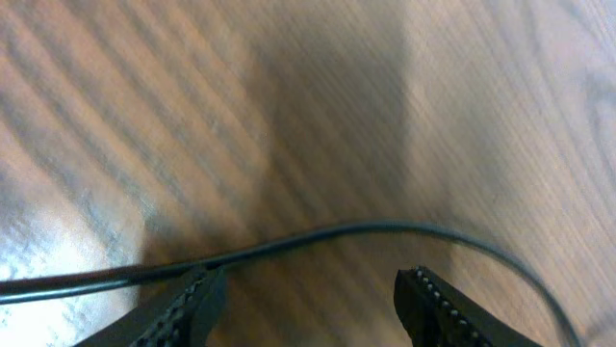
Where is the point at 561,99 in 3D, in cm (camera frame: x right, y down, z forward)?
(14.8, -4.4, 18.2)

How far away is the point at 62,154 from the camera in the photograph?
89mm

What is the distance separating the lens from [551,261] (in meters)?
0.16

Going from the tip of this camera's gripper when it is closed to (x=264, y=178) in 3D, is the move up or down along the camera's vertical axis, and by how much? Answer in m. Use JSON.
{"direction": "up", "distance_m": 0.032}

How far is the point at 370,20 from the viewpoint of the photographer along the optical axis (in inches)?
5.34

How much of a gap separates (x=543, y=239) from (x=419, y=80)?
109 mm

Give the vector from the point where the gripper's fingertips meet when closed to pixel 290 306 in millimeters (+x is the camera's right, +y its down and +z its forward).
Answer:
(-6, 13, 14)

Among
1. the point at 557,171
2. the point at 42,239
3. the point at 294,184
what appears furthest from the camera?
the point at 557,171

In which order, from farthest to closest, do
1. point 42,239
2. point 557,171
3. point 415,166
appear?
point 557,171 > point 415,166 > point 42,239

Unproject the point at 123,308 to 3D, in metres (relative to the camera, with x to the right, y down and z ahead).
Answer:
(-0.055, 0.039, 0.091)

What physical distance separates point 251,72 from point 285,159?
3.4 centimetres

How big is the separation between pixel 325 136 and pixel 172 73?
5.8 centimetres

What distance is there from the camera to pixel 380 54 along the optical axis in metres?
0.14

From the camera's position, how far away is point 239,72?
11.1 centimetres

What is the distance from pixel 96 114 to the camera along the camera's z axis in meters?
0.09

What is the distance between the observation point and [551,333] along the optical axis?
0.16 m

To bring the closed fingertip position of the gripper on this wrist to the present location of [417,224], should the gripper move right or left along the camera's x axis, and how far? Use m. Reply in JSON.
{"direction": "right", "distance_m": 0.047}

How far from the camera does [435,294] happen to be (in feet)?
0.25

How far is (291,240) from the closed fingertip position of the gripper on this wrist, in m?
0.02

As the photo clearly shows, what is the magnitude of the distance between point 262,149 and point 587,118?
0.20 metres

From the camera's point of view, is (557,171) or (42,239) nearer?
(42,239)

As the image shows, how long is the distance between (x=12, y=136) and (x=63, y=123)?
0.01 meters

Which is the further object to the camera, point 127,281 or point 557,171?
point 557,171

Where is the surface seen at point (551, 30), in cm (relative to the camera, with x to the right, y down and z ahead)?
(14.5, -8.6, 18.6)

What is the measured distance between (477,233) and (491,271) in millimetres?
19

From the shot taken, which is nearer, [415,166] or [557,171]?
[415,166]

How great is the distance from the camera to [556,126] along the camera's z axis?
0.18 meters
